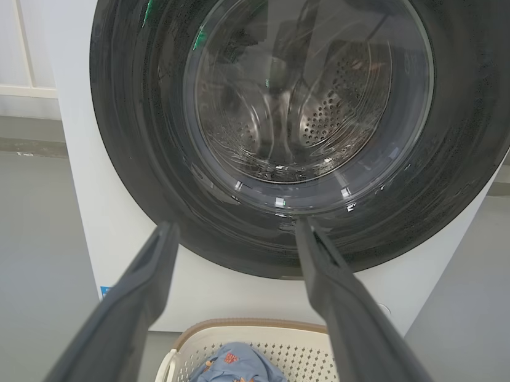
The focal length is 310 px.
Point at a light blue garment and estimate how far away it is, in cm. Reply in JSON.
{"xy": [237, 379], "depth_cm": 39.9}
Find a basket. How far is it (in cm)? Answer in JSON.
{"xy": [291, 342], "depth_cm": 46.4}
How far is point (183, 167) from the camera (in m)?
0.37
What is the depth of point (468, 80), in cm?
31.0
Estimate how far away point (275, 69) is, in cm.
36.5
